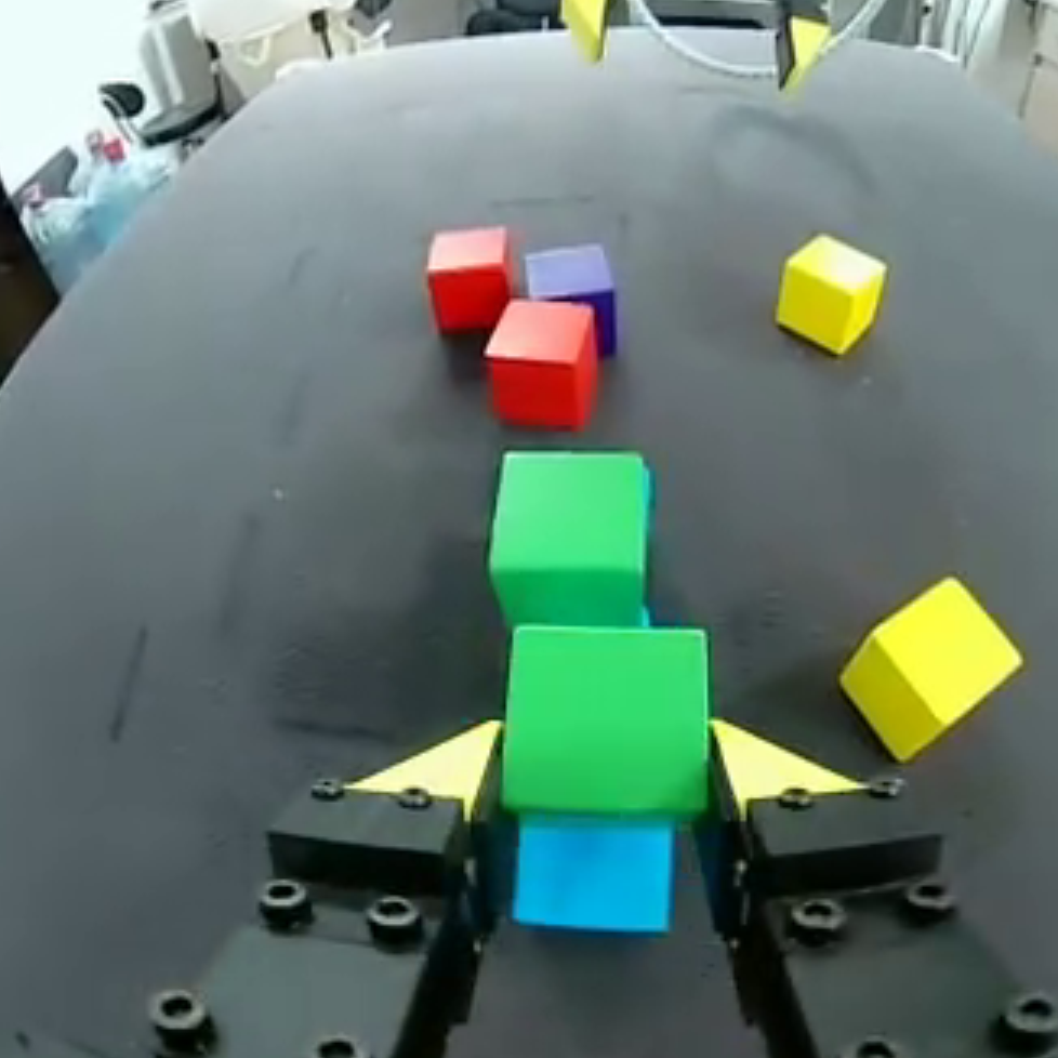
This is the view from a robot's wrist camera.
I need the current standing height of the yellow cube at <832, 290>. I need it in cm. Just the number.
3.1
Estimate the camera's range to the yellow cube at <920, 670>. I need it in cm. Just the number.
14.1
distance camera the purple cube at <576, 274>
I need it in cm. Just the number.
23.8
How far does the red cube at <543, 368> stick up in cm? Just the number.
3.1
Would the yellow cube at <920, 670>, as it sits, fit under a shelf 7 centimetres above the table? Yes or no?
Yes.
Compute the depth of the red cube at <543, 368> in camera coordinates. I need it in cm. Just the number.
21.3
